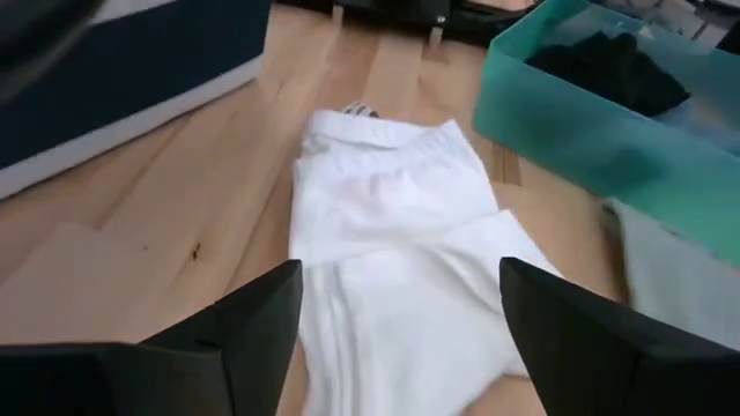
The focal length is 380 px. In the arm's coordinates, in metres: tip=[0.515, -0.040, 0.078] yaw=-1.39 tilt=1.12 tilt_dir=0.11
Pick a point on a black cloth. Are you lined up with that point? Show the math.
Black cloth: pixel (612, 64)
Where the gripper would land, going straight down: (371, 371)
Gap right in the image ≈ 0.192 m
Gap up in the image ≈ 0.237 m
Image right, in the arm's axes = (cos(yaw), sin(yaw)) = (cos(-1.39), sin(-1.39)) = (0.180, -0.984)
Image up, in the arm's axes = (-sin(yaw), cos(yaw)) = (0.984, 0.180)
Move = gap right × image right + gap up × image up = 0.192 × (0.180, -0.984) + 0.237 × (0.984, 0.180) = (0.268, -0.146) m
Goal = tip + move = (0.515, -0.040) + (0.268, -0.146) = (0.783, -0.186) m
Distance to move = √(0.268² + (-0.146)²) = 0.305 m
Lined up (within 0.02 m)? 0.305 ≥ 0.02, so no
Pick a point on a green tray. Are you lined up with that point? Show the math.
Green tray: pixel (601, 127)
Where the gripper would land, going straight down: (371, 371)
Gap right in the image ≈ 0.149 m
Gap up in the image ≈ 0.152 m
Image right, in the arm's axes = (cos(yaw), sin(yaw)) = (cos(-1.39), sin(-1.39)) = (0.180, -0.984)
Image up, in the arm's axes = (-sin(yaw), cos(yaw)) = (0.984, 0.180)
Move = gap right × image right + gap up × image up = 0.149 × (0.180, -0.984) + 0.152 × (0.984, 0.180) = (0.176, -0.119) m
Goal = tip + move = (0.515, -0.040) + (0.176, -0.119) = (0.691, -0.159) m
Distance to move = √(0.176² + (-0.119)²) = 0.212 m
Lined up (within 0.02 m)? 0.212 ≥ 0.02, so no
